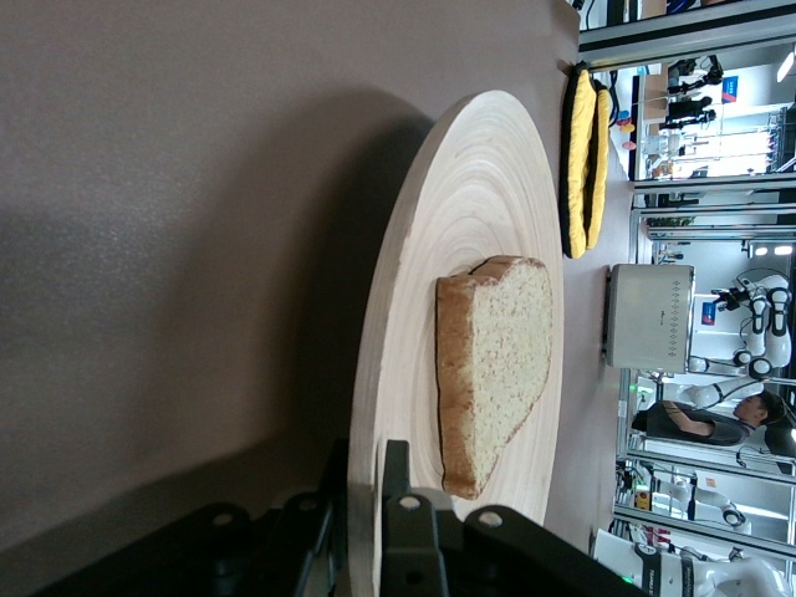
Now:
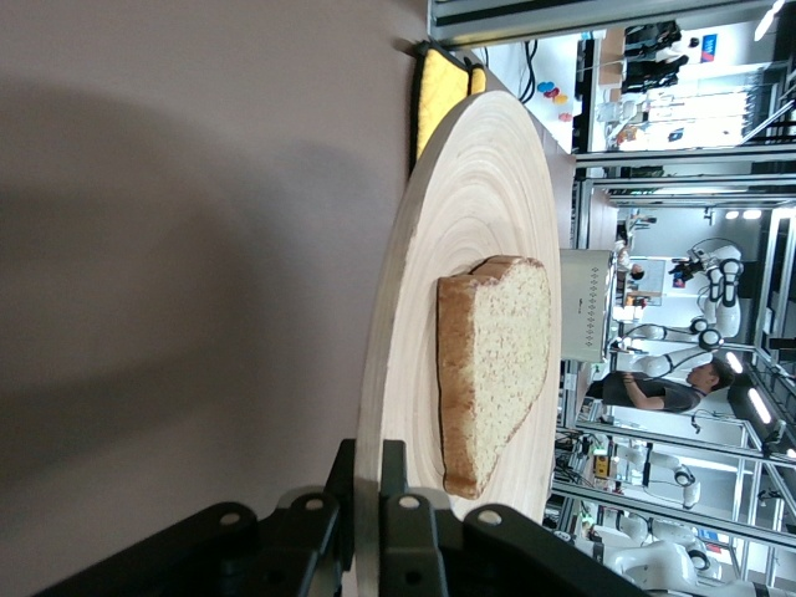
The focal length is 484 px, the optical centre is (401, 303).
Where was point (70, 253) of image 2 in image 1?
hidden
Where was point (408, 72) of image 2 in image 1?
[563, 90]
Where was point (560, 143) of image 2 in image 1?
[624, 170]
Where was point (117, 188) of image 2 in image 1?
hidden
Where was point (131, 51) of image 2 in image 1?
[470, 51]
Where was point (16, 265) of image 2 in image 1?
hidden
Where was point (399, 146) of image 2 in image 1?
[558, 151]
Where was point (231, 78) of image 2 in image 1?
[500, 79]
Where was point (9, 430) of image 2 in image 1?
hidden
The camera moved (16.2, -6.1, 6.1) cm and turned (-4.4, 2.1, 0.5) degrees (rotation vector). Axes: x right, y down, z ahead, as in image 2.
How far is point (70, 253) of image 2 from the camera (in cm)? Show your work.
In image 1: hidden, so can't triangulate
Estimated depth ~ 21.3 cm
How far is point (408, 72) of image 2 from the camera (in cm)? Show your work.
In image 1: (563, 90)
Lens distortion: small
Without the rotation = (563, 90) rotated by (4.4, -2.1, -0.5) degrees = (547, 45)
Shift in x = 547 - 408 = 139 px
Pixels from centre = 547 - 401 = 146 px
Depth = (focal length * move right - pixels from centre * move ahead) / shift = (484 * 16.2 - 146 * 6.1) / 139 = (7840.8 - 890.6) / 139 = 6950.2 / 139 = 50.0 cm
